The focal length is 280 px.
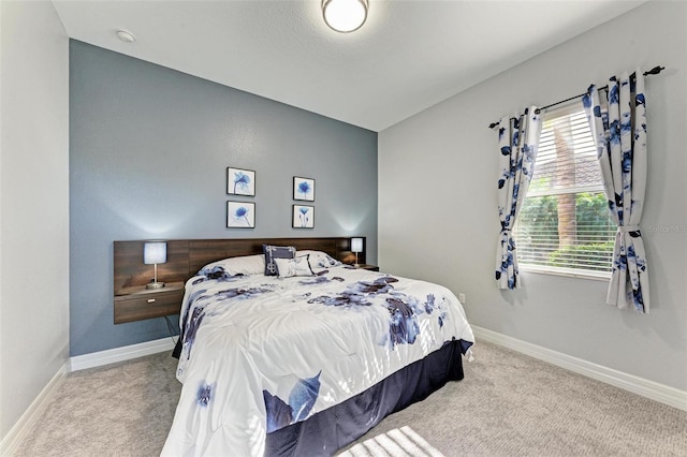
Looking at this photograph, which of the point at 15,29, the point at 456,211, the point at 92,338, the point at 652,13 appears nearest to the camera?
the point at 15,29

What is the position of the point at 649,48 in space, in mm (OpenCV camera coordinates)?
(2219, -1302, 2018)

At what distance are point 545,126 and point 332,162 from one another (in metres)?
2.56

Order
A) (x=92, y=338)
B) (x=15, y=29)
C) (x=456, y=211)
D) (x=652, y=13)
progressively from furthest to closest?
(x=456, y=211) > (x=92, y=338) > (x=652, y=13) > (x=15, y=29)

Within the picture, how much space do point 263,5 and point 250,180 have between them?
1.76m

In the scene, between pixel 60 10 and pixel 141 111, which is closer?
pixel 60 10

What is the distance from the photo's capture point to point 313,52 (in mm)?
2576

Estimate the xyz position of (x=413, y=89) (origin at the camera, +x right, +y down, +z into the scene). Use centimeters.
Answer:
(82, -161, 323)

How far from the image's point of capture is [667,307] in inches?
76.5

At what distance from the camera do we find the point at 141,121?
2740mm

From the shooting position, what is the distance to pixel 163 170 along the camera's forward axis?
284cm

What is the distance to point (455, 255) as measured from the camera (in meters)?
3.38

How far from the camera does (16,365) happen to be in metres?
1.59

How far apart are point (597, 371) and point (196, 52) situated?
443cm

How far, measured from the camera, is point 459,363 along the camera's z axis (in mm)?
2197

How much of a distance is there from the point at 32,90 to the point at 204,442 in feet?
7.75

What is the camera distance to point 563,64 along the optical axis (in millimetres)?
2465

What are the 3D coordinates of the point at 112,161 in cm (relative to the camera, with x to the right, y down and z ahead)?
(-216, -63, 260)

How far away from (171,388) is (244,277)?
104cm

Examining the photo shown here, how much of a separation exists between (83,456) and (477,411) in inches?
89.9

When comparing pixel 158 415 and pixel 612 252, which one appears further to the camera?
pixel 612 252

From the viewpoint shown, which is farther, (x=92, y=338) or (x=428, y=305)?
(x=92, y=338)

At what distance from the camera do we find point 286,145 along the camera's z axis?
144 inches
